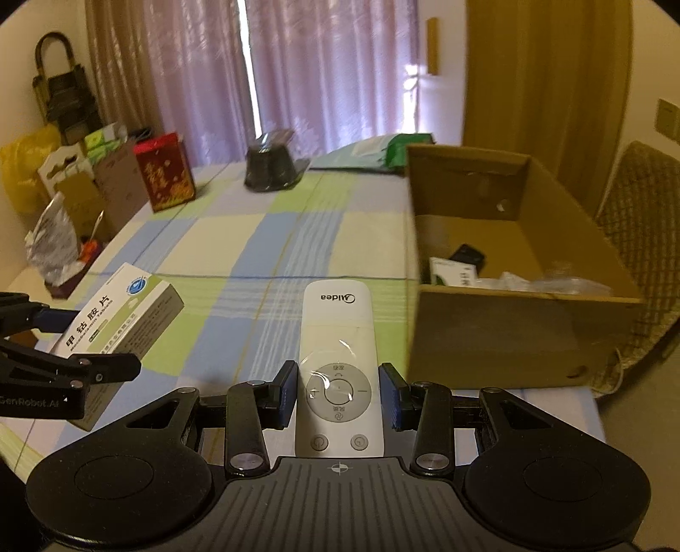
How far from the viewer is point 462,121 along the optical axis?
0.646 m

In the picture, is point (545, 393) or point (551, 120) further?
point (551, 120)

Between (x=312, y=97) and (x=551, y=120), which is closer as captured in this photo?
(x=551, y=120)

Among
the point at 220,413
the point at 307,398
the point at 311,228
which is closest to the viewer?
the point at 220,413

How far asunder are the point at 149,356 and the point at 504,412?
1.269ft

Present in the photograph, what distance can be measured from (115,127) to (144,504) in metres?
1.712

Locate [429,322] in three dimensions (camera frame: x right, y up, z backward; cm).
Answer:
(6.6, -2.0, -22.5)

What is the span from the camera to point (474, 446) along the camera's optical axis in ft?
0.742

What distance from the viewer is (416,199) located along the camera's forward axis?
1.634 feet

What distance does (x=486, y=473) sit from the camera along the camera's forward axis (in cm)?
5.1

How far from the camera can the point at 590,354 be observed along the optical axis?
0.733 feet

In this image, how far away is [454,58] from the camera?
61.9cm

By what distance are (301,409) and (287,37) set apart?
1.612m

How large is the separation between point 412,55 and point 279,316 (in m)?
1.375

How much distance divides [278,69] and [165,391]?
59.87 inches

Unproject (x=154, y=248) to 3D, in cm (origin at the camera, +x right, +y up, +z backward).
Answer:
(-34.1, 8.6, -51.6)

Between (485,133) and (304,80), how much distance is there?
1037mm

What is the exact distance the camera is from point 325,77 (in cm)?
126.1

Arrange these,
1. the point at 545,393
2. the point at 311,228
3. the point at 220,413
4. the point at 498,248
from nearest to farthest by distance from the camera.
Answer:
the point at 220,413, the point at 545,393, the point at 498,248, the point at 311,228

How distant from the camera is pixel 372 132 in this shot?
56.11 inches

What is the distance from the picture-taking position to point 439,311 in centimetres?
21.6

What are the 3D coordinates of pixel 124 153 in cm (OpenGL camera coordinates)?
(-95.5, 63.2, -108.4)

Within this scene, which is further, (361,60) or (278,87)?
(278,87)
